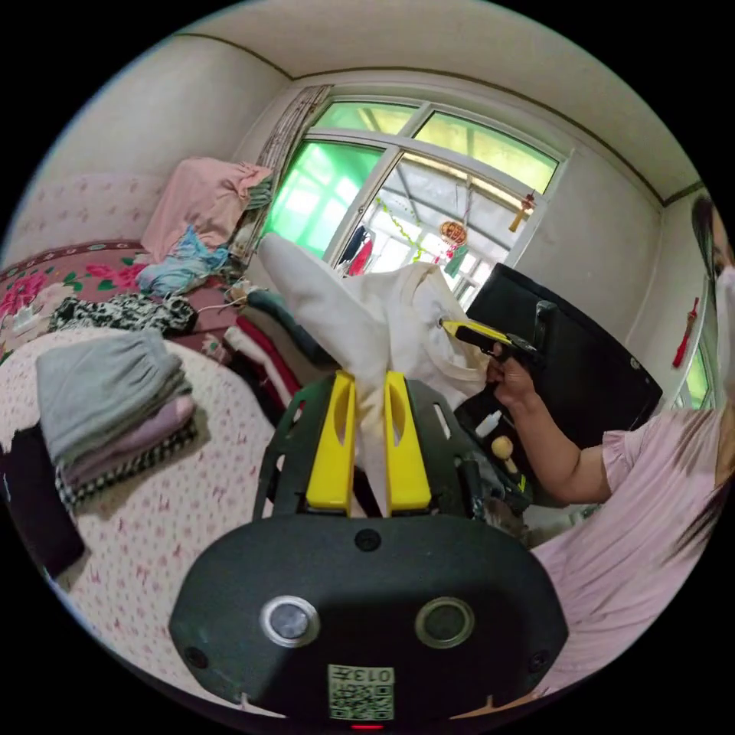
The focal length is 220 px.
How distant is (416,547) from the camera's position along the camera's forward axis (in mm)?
44

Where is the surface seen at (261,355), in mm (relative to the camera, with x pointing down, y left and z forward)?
(-39, 227, 416)

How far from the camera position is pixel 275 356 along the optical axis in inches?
16.02

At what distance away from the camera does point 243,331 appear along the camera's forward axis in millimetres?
434

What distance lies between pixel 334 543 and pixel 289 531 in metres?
0.01

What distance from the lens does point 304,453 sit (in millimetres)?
75

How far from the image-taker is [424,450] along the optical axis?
0.256 ft

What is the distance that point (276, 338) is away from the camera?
16.03 inches

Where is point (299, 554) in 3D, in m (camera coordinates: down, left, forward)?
(0.045, 0.018, 0.041)

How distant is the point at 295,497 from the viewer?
6.1 cm

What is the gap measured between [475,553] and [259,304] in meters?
0.52

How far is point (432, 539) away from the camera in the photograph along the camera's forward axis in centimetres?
4.5

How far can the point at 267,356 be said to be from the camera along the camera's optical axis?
416 mm

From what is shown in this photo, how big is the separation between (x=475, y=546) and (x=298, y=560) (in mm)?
46

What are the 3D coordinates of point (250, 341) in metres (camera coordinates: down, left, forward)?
(-0.072, 0.261, 0.425)
